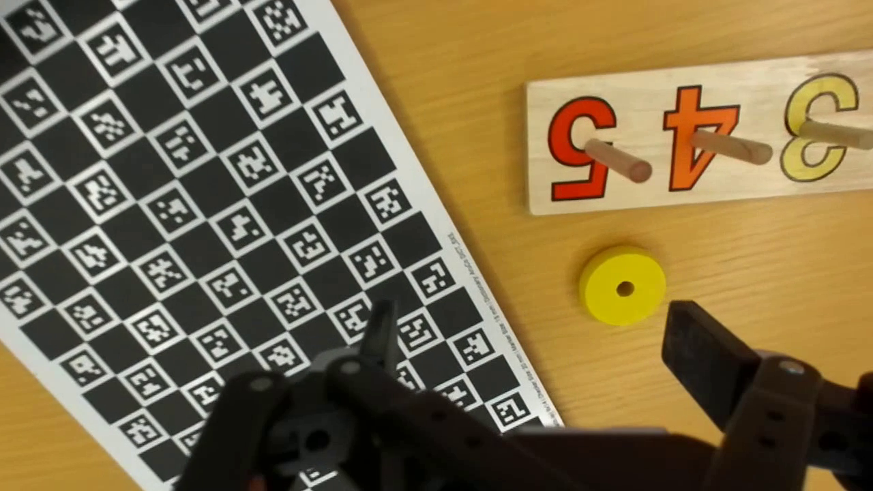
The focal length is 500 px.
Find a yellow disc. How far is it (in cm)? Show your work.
Position in the image: (623, 281)
Endpoints: (580, 286), (666, 286)
Span in pixels = 666 − 580 = 86 px
Real span ≈ 3.8 cm
Distance = focal length × real span / span in pixels = 500 × 3.8 / 86 = 22.1 cm
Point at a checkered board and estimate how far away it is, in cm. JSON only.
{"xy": [222, 212], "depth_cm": 20.8}
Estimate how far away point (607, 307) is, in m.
0.224
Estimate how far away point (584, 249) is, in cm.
22.5
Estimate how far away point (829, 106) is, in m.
0.191
